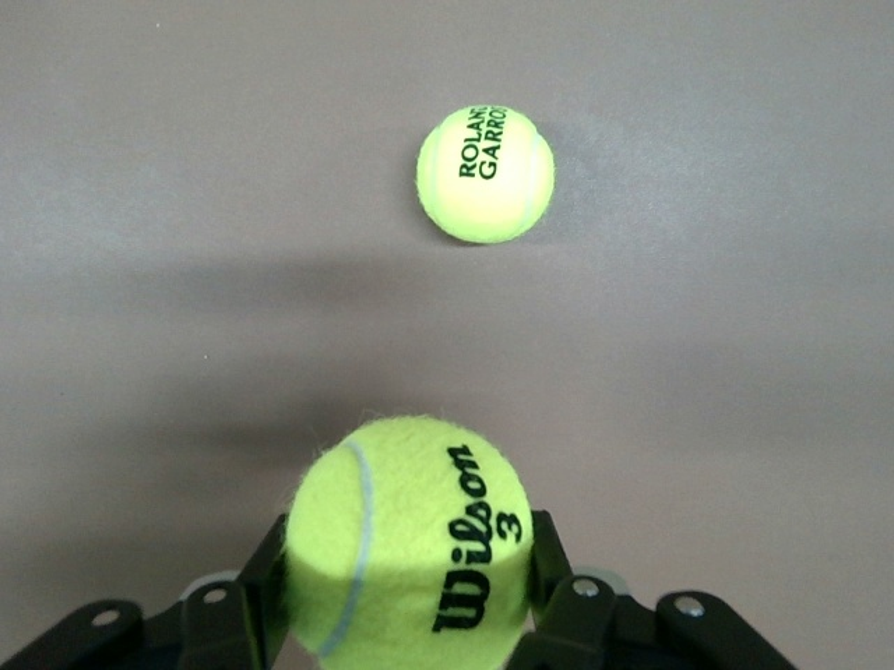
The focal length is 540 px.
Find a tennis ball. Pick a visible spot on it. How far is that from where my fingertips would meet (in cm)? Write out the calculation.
Where the fingertips would meet: pixel (414, 533), depth ≈ 16.4 cm
Tennis ball: pixel (411, 533), depth ≈ 11.4 cm
Ahead = object depth - fingertip depth = 11.4 - 16.4 = -5.0 cm
Right of the fingertips ≈ 0.3 cm
Down from the fingertips ≈ -1.8 cm
Distance = √(ahead² + right² + down²) = √((-5.0)² + 0.3² + (-1.8)²) = 5.3 cm
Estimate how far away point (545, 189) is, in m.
0.26
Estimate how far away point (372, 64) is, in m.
0.30
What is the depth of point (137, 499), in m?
0.35
